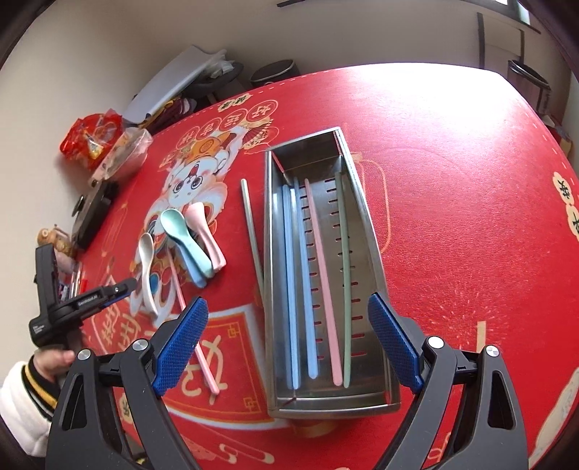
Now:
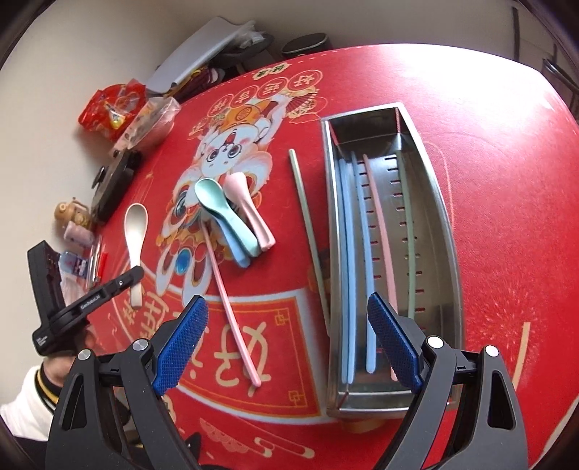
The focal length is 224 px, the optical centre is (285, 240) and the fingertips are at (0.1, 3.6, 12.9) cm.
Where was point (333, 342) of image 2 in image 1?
[273, 352]
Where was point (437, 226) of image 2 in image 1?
[366, 239]
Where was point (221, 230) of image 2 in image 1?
[182, 255]
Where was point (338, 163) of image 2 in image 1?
[281, 189]
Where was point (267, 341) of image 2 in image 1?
[222, 353]
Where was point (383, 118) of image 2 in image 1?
[325, 142]
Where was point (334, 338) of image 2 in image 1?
[273, 348]
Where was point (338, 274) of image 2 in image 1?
[270, 288]
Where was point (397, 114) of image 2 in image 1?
[335, 137]
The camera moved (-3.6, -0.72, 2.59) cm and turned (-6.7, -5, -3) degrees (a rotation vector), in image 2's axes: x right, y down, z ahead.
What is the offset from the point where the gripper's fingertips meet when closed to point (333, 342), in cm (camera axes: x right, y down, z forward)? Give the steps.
Same point in image 1: (273, 352)
Lens distortion: too large to triangulate
Estimated depth: about 14.0 cm
Right of the camera: about 3.3 cm
Down from the camera: about 7.1 cm
Offset = (right, down, depth) - fingertips = (3.3, 7.1, 14.0) - (0.1, 3.6, 12.9) = (3.2, 3.5, 1.1) cm
Between the fingers? no
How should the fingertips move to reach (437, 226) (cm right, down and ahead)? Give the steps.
Same point in image 1: (366, 239)
Lens distortion: too large to triangulate
Estimated depth: about 14.7 cm
Right of the camera: about 12.0 cm
Down from the camera: about -1.1 cm
Offset = (right, down, depth) - fingertips = (12.0, -1.1, 14.7) - (0.1, 3.6, 12.9) = (11.9, -4.7, 1.8) cm
Between the fingers? no
